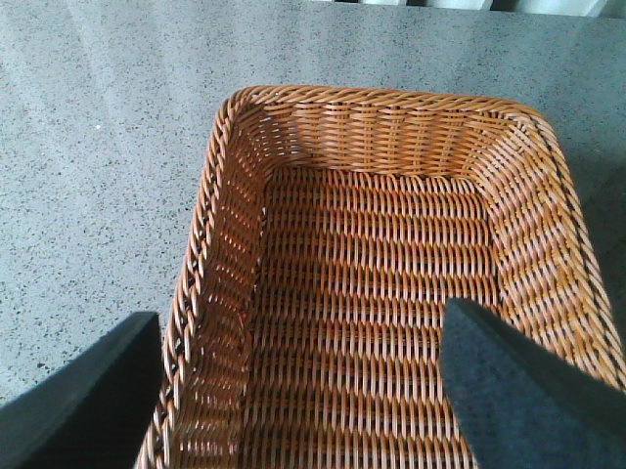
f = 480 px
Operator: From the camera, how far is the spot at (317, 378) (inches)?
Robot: 12 in
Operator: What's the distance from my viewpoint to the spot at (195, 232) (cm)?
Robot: 29 cm
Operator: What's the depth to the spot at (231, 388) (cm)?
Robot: 29 cm
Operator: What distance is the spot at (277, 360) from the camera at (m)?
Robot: 0.31 m
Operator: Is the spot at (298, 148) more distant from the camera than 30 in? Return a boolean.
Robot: false
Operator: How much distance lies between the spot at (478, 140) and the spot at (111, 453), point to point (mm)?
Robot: 344 mm
